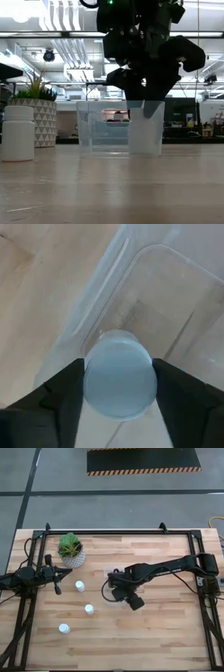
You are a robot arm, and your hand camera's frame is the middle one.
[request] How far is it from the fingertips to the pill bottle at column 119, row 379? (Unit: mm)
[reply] 14 mm
